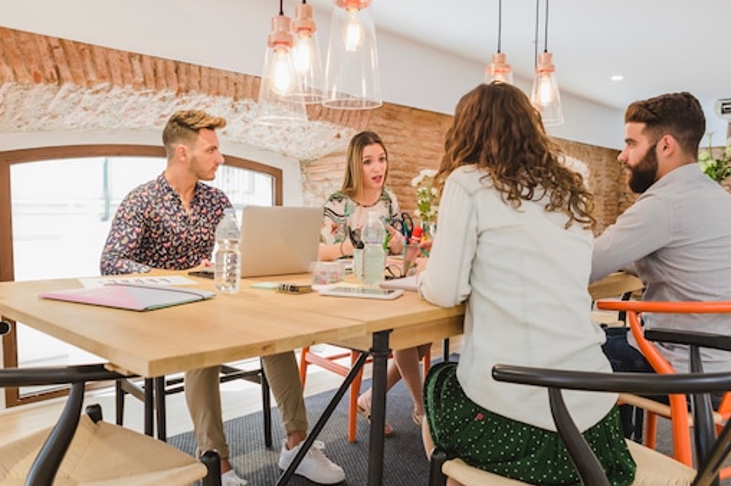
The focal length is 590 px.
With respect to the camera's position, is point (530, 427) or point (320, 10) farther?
point (320, 10)

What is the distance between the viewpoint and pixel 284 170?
4772 millimetres

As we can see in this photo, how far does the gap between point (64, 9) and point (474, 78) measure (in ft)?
12.3

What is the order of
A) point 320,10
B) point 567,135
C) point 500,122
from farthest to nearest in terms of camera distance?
point 567,135
point 320,10
point 500,122

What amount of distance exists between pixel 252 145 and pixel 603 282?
3.04m

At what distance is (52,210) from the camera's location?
3593 millimetres

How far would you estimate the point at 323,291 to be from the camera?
63.4 inches

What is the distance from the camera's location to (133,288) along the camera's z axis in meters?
1.53

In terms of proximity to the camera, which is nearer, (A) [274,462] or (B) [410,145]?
(A) [274,462]

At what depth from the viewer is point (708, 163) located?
450 cm

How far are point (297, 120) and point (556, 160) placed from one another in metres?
1.03

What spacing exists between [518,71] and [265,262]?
4750 millimetres

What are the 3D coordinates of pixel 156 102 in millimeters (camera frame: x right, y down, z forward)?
(-1222, -818, 3407)

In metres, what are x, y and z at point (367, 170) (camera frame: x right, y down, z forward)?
(0.01, -0.37, 3.07)

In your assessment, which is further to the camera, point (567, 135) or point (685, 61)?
point (567, 135)

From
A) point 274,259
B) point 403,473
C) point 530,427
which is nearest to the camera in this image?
point 530,427

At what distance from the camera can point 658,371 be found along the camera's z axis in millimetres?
1696

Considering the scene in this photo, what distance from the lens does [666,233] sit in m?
1.82

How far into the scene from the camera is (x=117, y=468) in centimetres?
112

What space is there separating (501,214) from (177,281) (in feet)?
3.34

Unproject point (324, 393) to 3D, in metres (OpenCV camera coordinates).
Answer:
(-0.24, 0.86, 3.36)

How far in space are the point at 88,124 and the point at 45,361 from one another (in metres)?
1.49

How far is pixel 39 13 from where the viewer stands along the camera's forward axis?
2.79 meters
